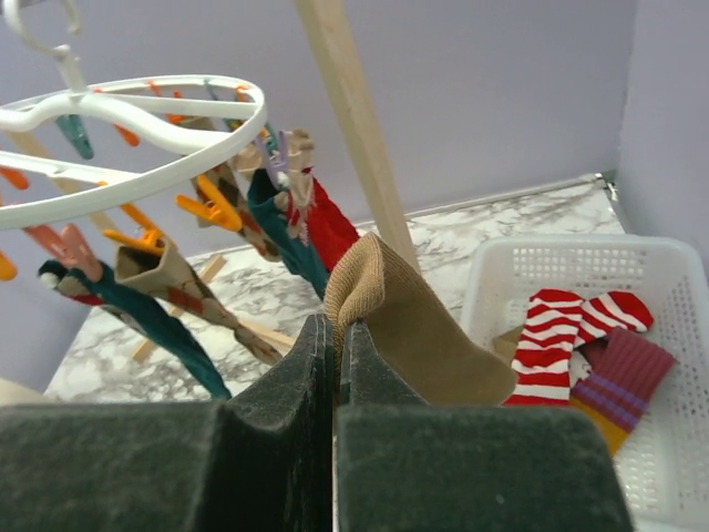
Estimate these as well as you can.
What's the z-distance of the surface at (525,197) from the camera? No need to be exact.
~0.81 meters
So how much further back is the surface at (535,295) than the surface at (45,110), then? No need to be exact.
~0.22 meters
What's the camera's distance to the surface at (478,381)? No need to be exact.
~0.22 meters
